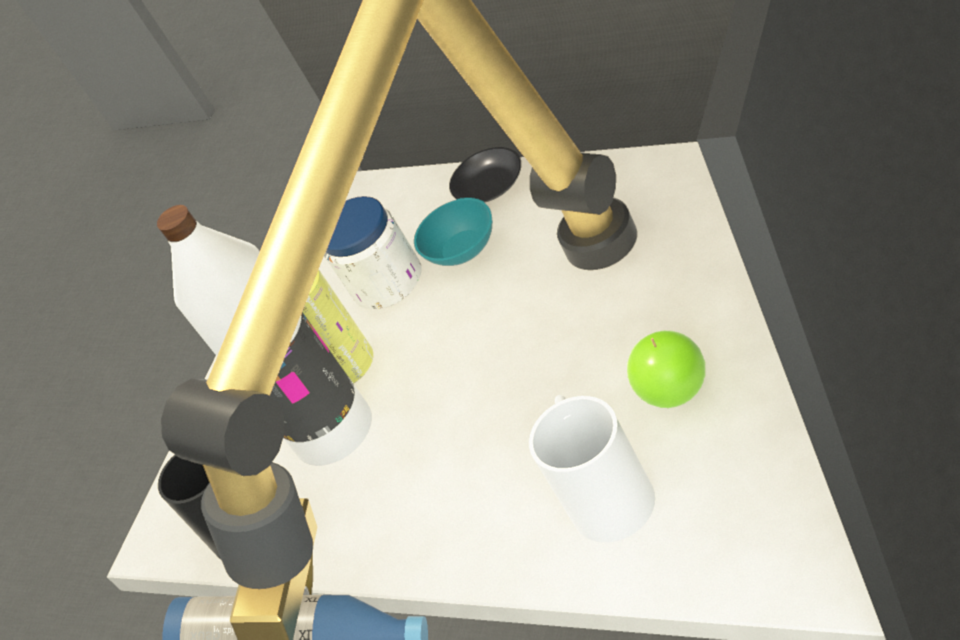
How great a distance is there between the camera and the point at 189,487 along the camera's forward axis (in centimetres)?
137.7

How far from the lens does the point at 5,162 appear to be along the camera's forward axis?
3.838m

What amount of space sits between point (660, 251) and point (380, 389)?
1.030ft

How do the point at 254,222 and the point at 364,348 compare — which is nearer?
the point at 364,348

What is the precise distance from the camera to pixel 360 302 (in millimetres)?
1537

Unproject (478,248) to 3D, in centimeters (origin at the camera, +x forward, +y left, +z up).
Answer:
(150.7, 0.2, 7.5)

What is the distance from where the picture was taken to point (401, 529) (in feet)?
4.357

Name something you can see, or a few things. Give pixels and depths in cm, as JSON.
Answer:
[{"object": "bowl", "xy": [454, 232], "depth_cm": 156.9}, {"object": "bottle", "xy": [308, 365], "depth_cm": 134.1}]

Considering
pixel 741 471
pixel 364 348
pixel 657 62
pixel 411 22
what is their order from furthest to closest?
pixel 657 62, pixel 364 348, pixel 741 471, pixel 411 22

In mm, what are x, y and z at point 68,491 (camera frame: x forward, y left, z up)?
(2868, 819, -341)

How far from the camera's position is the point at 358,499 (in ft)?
4.505

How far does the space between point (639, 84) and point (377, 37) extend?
0.581m

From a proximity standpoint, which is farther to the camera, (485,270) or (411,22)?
(485,270)

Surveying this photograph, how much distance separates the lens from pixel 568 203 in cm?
139.3

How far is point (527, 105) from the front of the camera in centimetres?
129.6

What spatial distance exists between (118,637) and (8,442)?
67.5cm

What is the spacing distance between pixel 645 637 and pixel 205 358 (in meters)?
1.225

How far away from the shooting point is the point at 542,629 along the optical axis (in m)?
2.228
